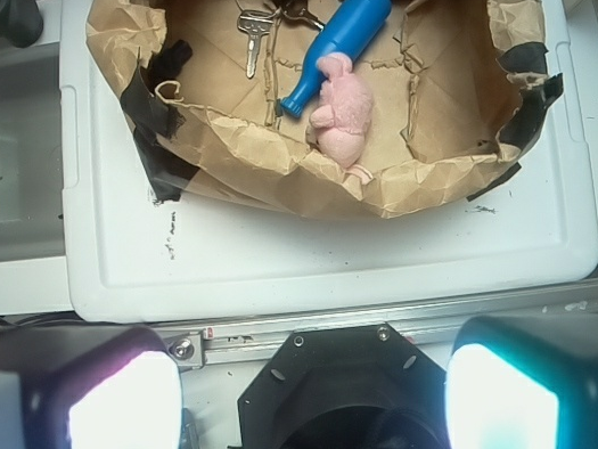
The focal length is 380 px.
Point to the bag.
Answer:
[409,196]

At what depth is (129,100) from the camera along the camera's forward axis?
0.186 metres

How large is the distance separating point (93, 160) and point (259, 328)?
18.3 cm

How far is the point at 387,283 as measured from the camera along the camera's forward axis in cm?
27.9

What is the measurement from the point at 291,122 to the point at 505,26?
147 mm

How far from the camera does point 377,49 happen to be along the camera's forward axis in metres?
0.281

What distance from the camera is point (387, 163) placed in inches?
10.85

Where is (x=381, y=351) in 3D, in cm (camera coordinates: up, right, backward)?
(-8.8, 5.6, -25.8)

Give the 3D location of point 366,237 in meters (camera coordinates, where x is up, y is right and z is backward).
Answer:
(-0.010, 0.050, -0.280)

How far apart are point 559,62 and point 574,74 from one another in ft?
0.056

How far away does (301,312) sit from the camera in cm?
28.2

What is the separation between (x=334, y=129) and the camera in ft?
0.805

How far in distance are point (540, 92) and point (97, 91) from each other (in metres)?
0.303

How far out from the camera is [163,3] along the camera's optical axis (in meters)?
0.271

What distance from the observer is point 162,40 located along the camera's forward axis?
0.633ft
